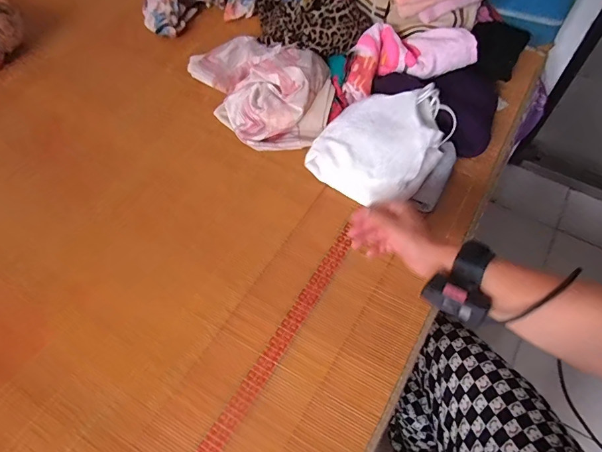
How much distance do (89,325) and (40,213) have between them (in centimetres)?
21.8

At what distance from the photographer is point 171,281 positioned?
1.856 ft

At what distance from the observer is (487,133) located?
0.70 meters

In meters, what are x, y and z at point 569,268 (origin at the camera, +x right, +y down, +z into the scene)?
(1.007, 0.160, 1.348)

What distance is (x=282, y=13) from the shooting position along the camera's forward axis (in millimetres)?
865

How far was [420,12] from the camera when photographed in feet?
2.41

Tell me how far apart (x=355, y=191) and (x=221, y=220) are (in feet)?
0.73

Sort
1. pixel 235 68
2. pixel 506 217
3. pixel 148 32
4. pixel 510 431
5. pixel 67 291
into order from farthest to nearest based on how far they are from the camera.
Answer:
pixel 506 217 → pixel 148 32 → pixel 235 68 → pixel 67 291 → pixel 510 431

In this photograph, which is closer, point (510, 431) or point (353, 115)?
point (510, 431)

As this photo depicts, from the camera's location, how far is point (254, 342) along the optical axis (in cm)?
51.4

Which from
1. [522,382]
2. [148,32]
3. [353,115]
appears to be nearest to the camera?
[522,382]

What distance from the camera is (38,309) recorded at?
55.8cm

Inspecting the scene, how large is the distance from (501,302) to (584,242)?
119.1cm

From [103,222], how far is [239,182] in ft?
0.71

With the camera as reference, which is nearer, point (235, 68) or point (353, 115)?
point (353, 115)

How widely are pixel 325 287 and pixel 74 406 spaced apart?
0.36 m

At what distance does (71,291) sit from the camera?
0.57 m

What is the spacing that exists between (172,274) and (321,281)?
0.724ft

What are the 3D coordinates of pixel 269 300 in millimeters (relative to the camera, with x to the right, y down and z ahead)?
(-44, 109, 546)

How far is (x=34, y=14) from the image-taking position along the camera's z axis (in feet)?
3.20

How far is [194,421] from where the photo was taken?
466 millimetres

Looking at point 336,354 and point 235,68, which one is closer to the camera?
point 336,354

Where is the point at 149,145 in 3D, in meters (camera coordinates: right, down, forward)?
(-0.262, -0.137, 0.697)
